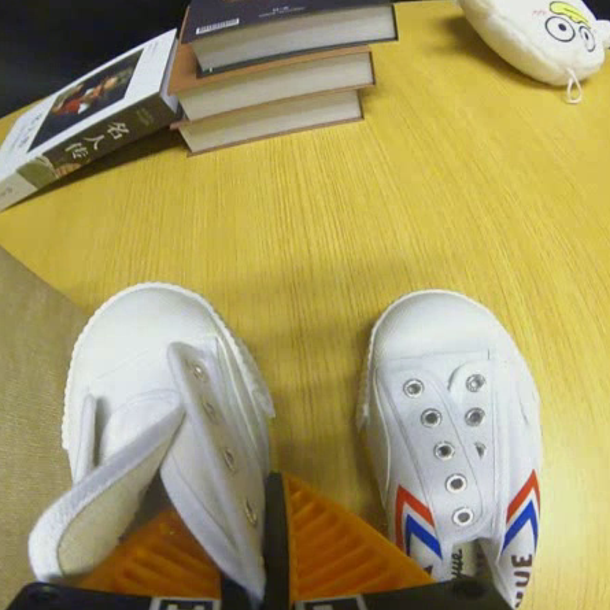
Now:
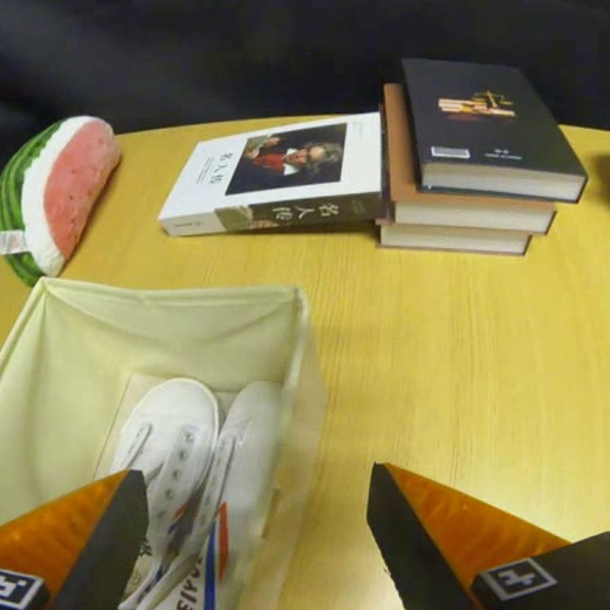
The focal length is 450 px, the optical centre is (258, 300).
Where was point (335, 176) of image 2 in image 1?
[121, 95]
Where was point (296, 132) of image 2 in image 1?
[99, 73]
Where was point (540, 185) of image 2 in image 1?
[339, 30]
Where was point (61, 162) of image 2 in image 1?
out of view
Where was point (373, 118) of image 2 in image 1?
[168, 35]
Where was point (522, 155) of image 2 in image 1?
[305, 5]
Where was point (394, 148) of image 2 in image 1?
[179, 51]
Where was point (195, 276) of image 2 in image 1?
[13, 242]
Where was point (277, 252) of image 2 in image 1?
[88, 195]
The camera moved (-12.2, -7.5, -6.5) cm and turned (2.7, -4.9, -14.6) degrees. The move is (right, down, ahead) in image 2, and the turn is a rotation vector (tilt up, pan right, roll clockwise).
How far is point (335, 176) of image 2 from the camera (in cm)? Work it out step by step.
Match in image 1: (121, 95)
Lens distortion: too large to triangulate
Depth by eye ≈ 45.0 cm
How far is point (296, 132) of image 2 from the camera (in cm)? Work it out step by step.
Match in image 1: (99, 73)
Lens distortion: too large to triangulate
Depth by eye ≈ 53.7 cm
